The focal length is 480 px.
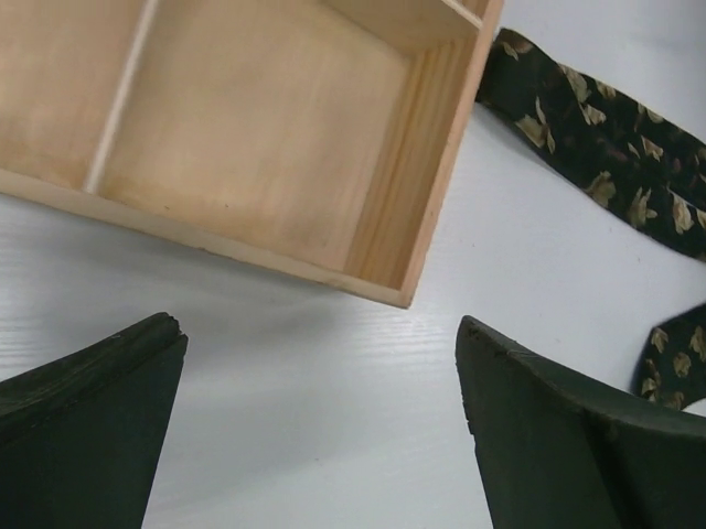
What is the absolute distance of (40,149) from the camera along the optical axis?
157mm

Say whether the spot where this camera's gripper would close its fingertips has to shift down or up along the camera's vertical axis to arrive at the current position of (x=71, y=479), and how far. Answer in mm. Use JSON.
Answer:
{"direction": "down", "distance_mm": 21}

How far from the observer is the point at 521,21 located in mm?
256

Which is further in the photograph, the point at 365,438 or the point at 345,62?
the point at 365,438

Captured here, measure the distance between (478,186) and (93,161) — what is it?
0.597ft

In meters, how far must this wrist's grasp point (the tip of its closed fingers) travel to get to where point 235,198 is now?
0.072

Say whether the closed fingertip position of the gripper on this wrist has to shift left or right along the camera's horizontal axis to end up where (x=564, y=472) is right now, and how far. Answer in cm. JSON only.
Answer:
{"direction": "right", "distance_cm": 4.5}

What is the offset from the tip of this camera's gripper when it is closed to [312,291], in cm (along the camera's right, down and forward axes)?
(-0.7, -0.6, 6.6)

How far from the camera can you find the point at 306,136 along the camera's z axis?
8.04 inches

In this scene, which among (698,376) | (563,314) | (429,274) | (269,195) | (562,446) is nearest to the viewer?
(562,446)

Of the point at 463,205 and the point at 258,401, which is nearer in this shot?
the point at 258,401

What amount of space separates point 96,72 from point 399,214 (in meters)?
0.123

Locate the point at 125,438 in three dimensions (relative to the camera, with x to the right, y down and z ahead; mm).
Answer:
(-52, 40, 106)

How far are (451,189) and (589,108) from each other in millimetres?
105

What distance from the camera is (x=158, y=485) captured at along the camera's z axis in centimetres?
19.0

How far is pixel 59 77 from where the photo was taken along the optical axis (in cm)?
15.8

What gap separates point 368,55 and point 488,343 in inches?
5.88

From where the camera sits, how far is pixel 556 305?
0.297 meters

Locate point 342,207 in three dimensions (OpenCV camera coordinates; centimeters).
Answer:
(-0.5, -2.6, 21.7)

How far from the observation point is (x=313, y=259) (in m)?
0.213

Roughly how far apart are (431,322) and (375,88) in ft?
0.389

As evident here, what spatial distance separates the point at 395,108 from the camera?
221mm

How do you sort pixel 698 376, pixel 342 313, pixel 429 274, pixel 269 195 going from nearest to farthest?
pixel 269 195
pixel 342 313
pixel 429 274
pixel 698 376

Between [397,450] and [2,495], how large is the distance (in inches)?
8.15

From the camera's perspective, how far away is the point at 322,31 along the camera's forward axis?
201 mm

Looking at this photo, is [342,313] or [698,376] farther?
[698,376]

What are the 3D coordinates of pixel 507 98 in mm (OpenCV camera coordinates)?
(73, -79, 231)
